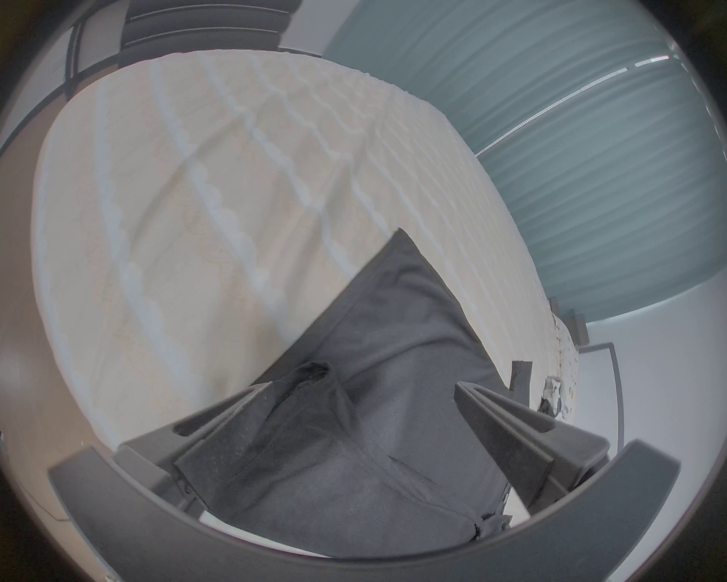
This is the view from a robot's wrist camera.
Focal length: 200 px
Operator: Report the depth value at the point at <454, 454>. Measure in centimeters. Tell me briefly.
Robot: The range from the camera to the point at <454, 454> is 19.0 centimeters.
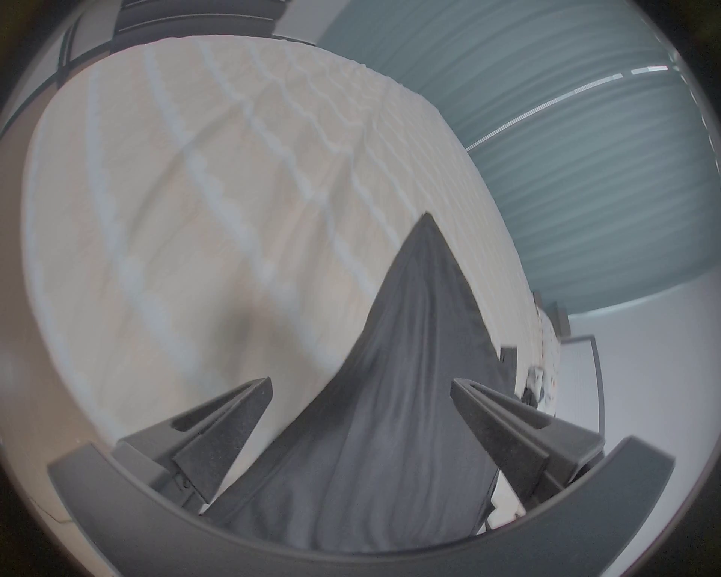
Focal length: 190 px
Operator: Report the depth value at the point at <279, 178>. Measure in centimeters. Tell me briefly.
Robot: The range from the camera to the point at <279, 178> is 15.0 centimeters.
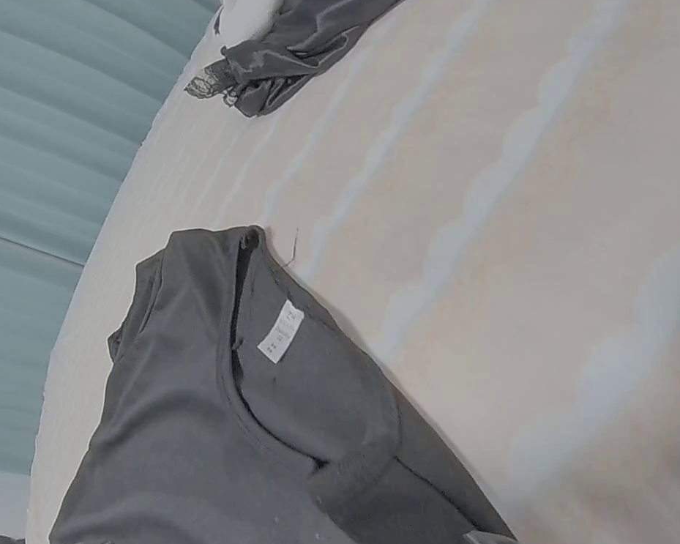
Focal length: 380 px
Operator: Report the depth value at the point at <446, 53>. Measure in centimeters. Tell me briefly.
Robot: The range from the camera to the point at <446, 53> is 20.4 centimeters.
